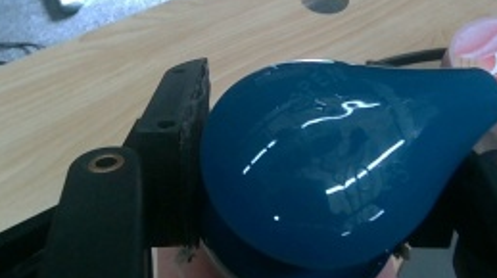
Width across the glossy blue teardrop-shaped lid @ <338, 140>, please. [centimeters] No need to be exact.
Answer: 5 cm
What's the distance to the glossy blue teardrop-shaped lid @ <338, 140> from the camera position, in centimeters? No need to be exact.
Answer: 7 cm
